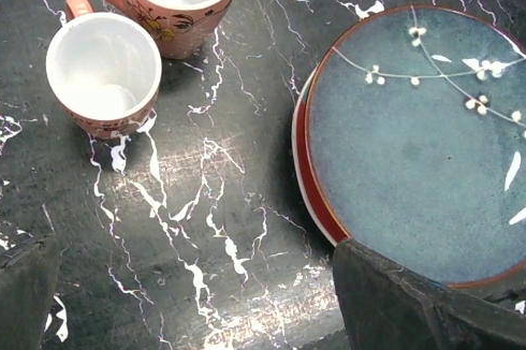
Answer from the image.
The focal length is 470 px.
If the camera stays put, does the terracotta mug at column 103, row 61 need to go right or left to end up horizontally centred?
A) left B) right
B
Which direction, right or left, would a robot push the terracotta mug to get it to the dark teal plate at column 438, row 145?
A) right B) left
A
In the image, does the dark teal plate at column 438, row 145 appear up or down from the terracotta mug?
A) down B) up
A
